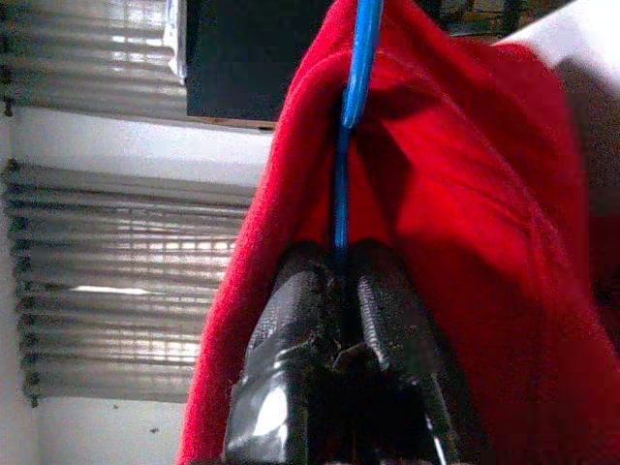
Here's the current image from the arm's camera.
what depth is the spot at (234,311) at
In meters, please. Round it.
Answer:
0.08 m
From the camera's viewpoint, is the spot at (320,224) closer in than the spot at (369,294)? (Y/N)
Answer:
N
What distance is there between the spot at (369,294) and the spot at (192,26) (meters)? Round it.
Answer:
0.77 m
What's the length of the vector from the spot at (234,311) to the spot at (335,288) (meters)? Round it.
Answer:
0.02 m
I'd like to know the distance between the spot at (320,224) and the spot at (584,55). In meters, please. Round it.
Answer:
0.19 m
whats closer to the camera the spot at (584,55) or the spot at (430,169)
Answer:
the spot at (430,169)
